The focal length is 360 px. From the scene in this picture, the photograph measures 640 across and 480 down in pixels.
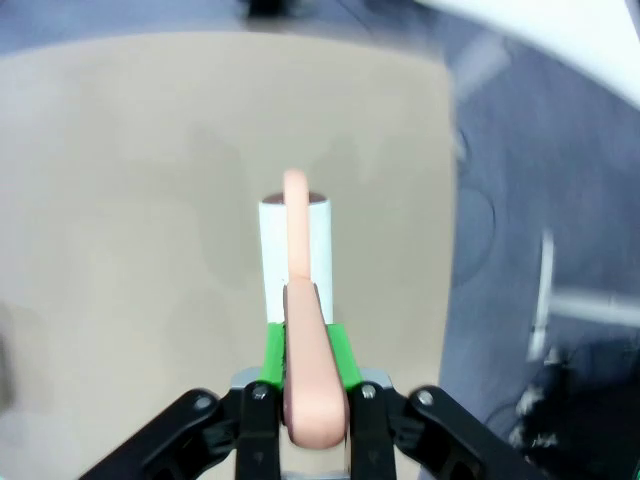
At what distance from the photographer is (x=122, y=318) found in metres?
0.336

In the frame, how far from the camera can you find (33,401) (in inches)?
12.32

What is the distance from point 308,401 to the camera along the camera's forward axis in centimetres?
9.7

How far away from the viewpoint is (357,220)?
36.9 cm

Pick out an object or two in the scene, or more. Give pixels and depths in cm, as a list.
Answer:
- lint roller [275,260]: 20.0 cm

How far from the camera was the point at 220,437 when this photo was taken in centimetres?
9.4

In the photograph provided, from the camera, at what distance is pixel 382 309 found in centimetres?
37.1

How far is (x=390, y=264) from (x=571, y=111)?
4.823 feet

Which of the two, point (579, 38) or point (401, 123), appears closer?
point (401, 123)

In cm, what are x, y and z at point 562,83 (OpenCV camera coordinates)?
(106.4, -72.1, 122.7)

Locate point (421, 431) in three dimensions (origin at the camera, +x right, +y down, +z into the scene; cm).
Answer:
(3.0, 5.5, 9.5)

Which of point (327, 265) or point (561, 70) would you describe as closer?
point (327, 265)

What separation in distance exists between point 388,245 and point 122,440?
0.373m

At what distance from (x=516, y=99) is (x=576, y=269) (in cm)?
72.9

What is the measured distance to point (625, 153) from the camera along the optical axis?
1285 mm

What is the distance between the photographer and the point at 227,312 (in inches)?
13.82

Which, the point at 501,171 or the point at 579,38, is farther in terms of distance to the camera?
the point at 501,171

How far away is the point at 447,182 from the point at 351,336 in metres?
0.198
